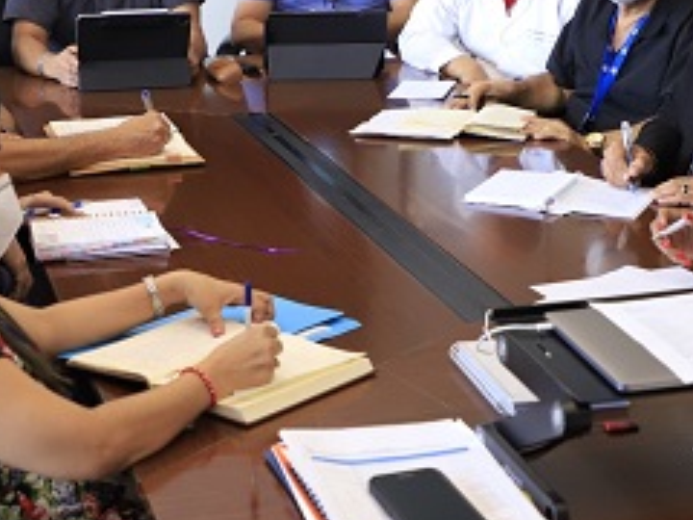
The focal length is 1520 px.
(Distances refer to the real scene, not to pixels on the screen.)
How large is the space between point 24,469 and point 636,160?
152 centimetres

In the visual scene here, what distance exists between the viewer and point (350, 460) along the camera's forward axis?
1599mm

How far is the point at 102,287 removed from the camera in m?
2.28

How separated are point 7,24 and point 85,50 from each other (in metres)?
0.55

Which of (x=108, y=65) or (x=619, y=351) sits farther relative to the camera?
(x=108, y=65)

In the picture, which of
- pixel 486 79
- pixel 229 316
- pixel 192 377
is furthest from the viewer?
pixel 486 79

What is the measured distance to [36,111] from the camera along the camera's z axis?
11.7ft

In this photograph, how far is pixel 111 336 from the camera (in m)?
2.00

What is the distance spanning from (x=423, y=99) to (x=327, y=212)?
1.03 metres

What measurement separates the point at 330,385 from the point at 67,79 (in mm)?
2213

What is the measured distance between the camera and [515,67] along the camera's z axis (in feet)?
13.4

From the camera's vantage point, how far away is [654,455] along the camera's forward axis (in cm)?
164

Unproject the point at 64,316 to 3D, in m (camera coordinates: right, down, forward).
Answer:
(-0.36, 0.07, 1.98)

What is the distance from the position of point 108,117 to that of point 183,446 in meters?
1.91

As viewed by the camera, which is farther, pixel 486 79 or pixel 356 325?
pixel 486 79

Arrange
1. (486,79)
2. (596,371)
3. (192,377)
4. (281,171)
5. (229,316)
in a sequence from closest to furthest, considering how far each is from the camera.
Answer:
(596,371) → (192,377) → (229,316) → (281,171) → (486,79)

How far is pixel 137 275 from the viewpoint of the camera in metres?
2.33

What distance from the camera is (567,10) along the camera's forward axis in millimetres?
3999

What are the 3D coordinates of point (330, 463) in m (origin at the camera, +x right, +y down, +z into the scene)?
(-0.02, 0.21, 1.59)

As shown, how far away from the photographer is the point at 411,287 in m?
2.21

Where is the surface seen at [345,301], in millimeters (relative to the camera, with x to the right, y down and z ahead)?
(-2, 59, 2158)

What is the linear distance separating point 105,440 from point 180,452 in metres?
0.10

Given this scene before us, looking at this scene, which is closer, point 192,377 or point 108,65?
point 192,377
